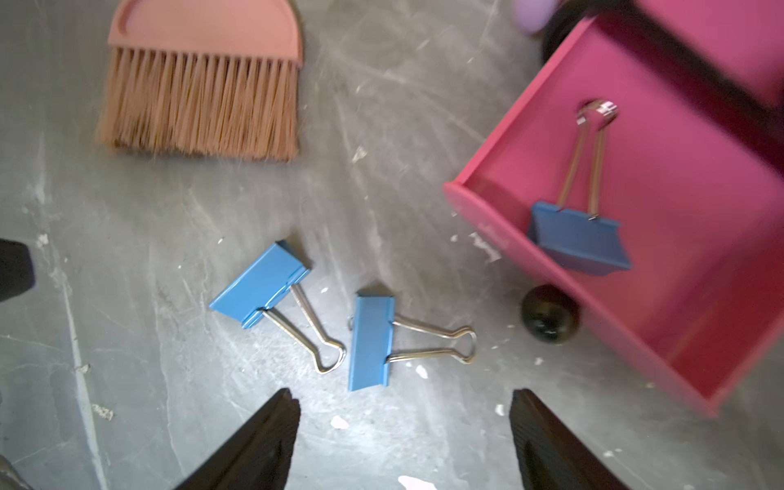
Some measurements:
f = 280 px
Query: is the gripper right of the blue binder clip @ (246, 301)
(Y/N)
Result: Y
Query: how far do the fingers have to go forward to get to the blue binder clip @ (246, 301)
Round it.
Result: roughly 0.07 m
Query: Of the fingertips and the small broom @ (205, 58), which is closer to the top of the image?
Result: the small broom @ (205, 58)
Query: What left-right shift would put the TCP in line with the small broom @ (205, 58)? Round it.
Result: left by 0.13 m
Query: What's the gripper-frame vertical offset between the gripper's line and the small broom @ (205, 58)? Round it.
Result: up by 0.11 m
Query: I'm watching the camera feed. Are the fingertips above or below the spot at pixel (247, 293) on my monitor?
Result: below
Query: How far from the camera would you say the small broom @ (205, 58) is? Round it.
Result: roughly 0.18 m
